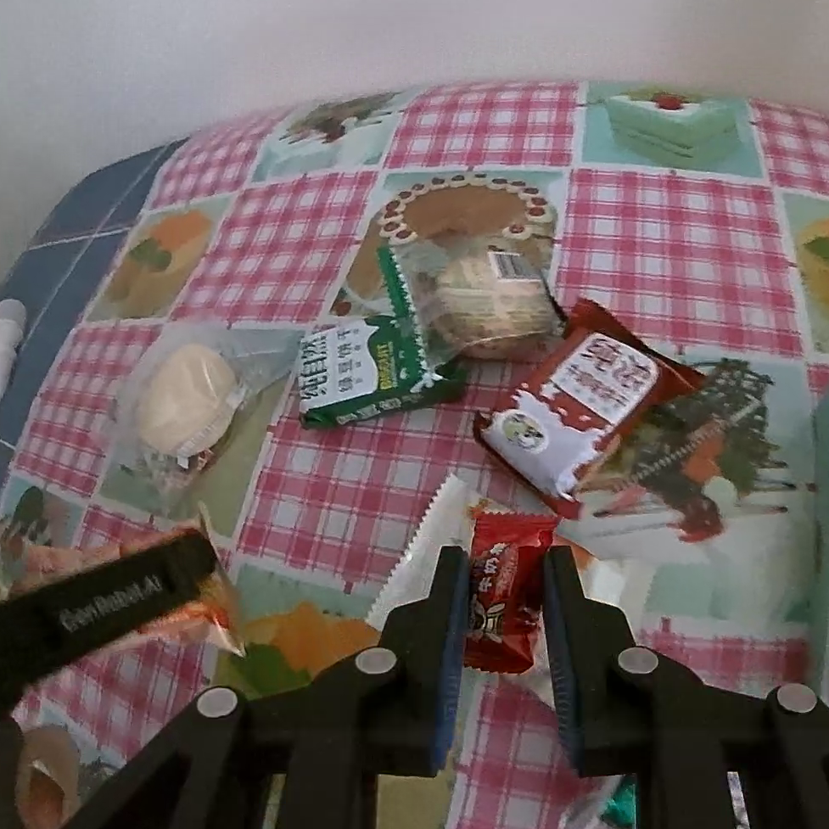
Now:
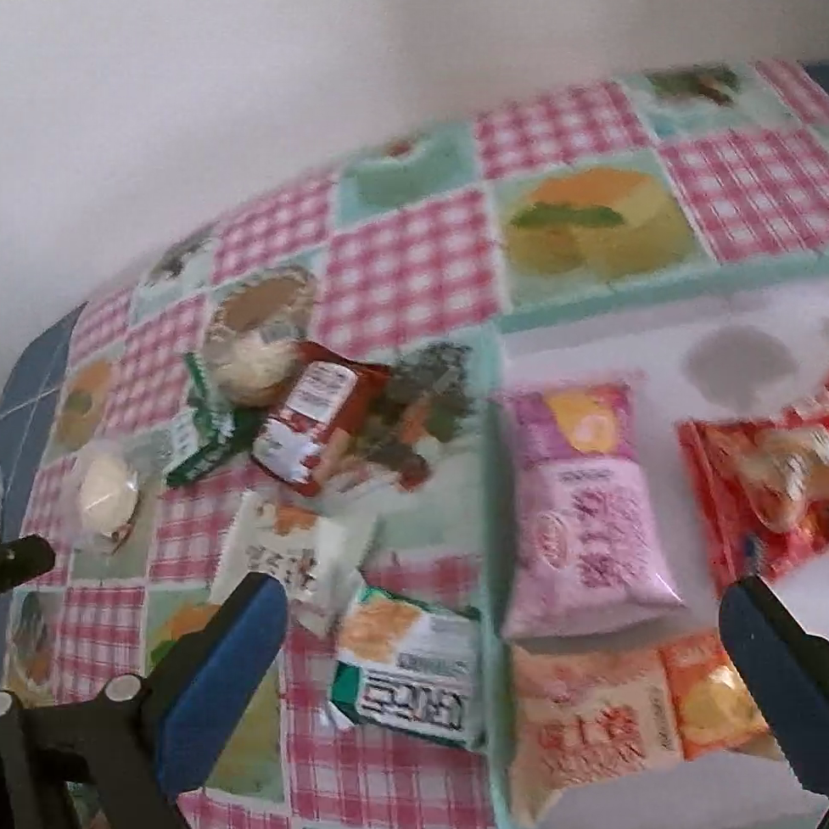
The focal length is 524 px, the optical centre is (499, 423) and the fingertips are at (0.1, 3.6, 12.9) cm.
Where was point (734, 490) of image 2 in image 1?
out of view
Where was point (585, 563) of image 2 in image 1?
out of view
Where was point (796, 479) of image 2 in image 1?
out of view
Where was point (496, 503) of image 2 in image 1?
out of view
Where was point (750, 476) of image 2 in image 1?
out of view
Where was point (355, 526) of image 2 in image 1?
[633, 576]
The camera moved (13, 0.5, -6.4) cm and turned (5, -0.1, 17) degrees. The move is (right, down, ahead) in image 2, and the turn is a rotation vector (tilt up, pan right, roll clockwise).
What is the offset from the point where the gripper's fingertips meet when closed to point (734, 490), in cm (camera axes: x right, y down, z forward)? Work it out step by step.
Same point in image 1: out of view, so can't triangulate
Depth ≈ 17.9 cm
Right of the camera ≈ 8.7 cm
Down from the camera ≈ 2.5 cm
From the fingertips = (right, down, depth) - fingertips = (8.7, 2.5, 17.9) - (0.1, 3.6, 12.9) = (8.6, -1.1, 5.0) cm
Between the fingers? no
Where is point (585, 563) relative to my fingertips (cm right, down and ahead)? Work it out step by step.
Same point in image 1: out of view, so can't triangulate
Depth ≈ 16.9 cm
Right of the camera ≈ 2.9 cm
Down from the camera ≈ 4.7 cm
From the fingertips = (right, down, depth) - fingertips = (2.9, 4.7, 16.9) - (0.1, 3.6, 12.9) = (2.8, 1.1, 4.0) cm
Between the fingers? no
